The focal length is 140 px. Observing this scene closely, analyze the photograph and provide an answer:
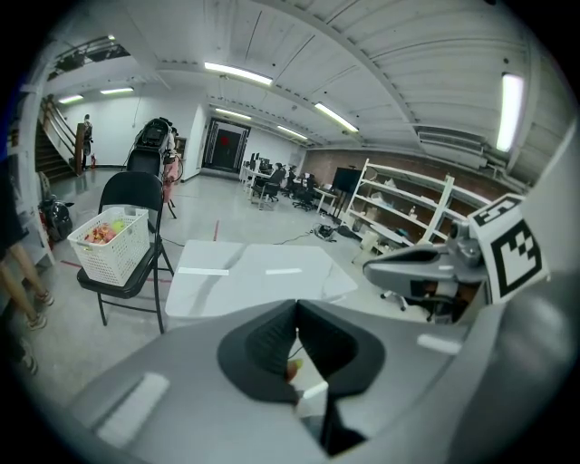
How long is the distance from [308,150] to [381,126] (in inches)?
172.22

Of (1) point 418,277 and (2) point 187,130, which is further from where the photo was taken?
(2) point 187,130

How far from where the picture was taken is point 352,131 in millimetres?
3048

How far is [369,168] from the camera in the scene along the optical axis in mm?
3492

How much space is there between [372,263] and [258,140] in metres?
6.235

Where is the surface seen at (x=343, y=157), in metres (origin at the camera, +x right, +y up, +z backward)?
(1.769, 2.790, -4.503)

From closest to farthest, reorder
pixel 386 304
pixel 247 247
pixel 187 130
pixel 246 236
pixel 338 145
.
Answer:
1. pixel 247 247
2. pixel 386 304
3. pixel 246 236
4. pixel 187 130
5. pixel 338 145

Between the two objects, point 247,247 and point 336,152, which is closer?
point 247,247

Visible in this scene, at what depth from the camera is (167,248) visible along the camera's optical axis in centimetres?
106.2

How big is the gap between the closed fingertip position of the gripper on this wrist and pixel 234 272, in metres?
0.596

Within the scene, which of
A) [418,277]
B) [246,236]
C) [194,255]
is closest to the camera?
[418,277]

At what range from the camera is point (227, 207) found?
2.505 m

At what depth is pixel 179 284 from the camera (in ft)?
1.417

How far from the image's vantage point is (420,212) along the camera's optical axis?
2347 mm

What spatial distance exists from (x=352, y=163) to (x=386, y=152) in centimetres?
119.2

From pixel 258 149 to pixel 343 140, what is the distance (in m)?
3.342

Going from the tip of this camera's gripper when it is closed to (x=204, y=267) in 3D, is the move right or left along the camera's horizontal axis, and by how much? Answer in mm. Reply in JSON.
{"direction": "left", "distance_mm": 428}

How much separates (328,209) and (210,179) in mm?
4450

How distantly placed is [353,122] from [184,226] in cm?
419.6

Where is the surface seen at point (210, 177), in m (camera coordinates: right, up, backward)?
(-3.429, 2.284, -4.845)

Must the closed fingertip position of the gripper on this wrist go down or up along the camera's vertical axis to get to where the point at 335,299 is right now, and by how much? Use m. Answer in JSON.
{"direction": "down", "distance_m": 0.320}

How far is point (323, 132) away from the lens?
14.226 ft

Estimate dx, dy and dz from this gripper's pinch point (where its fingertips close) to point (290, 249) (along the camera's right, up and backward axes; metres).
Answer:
(-0.039, -0.066, -0.861)

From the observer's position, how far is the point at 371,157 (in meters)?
3.546

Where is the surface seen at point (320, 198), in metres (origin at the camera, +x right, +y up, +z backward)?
(0.870, 1.193, -4.532)

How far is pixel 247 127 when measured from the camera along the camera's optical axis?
177.36 inches

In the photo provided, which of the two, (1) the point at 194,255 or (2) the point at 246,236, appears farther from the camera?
(2) the point at 246,236
